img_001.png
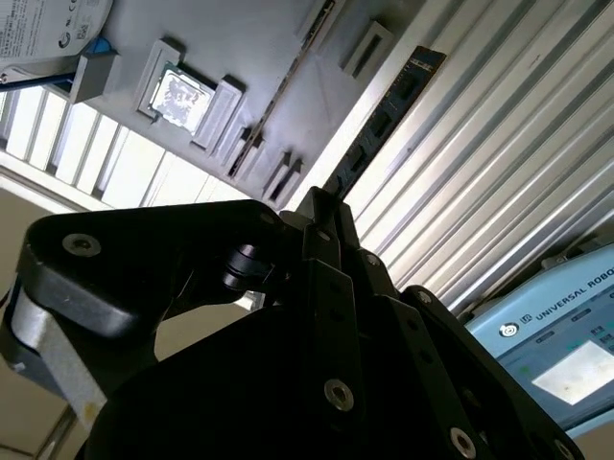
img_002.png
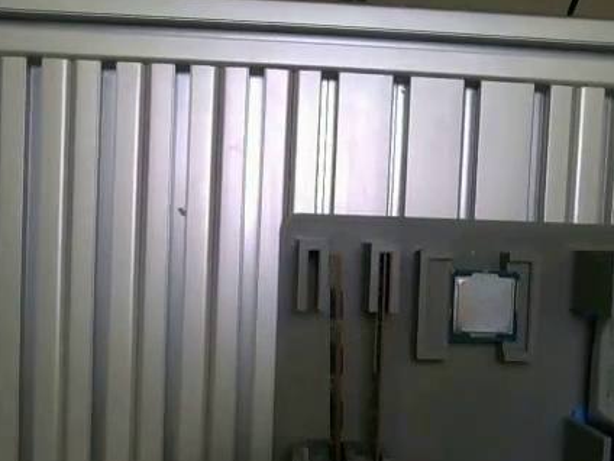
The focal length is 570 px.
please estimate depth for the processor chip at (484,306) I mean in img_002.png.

30.0cm

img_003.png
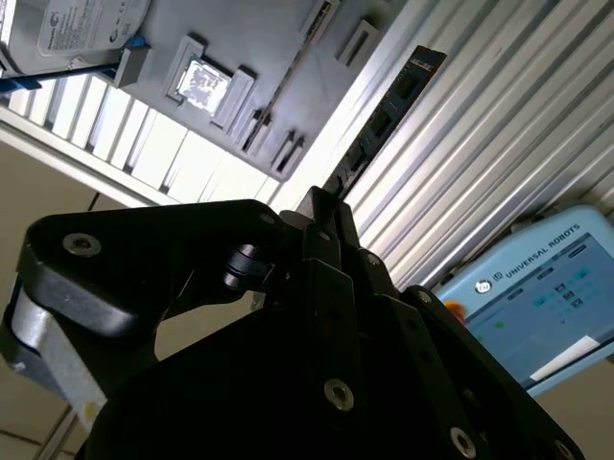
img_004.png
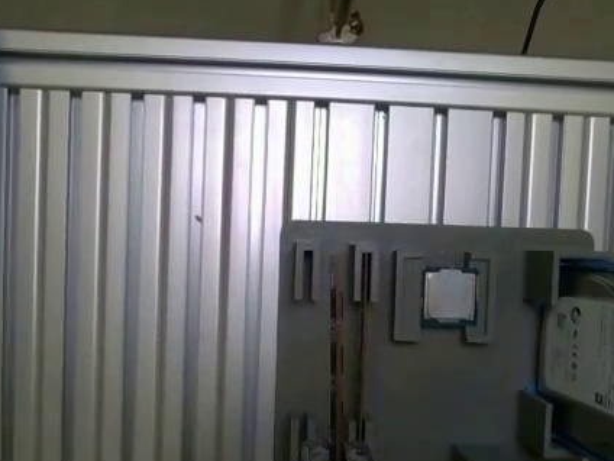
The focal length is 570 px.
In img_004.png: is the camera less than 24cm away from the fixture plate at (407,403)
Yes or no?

No

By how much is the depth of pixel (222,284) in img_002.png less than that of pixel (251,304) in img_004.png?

6.0cm

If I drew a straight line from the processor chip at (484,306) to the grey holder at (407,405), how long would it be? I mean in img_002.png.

6.7cm

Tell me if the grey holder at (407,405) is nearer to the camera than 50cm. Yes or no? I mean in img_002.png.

Yes

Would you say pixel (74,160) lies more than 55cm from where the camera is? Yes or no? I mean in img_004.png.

No

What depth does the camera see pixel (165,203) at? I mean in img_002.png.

31.1cm

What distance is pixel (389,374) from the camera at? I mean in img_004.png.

36.8cm

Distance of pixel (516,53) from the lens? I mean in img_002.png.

32.7cm

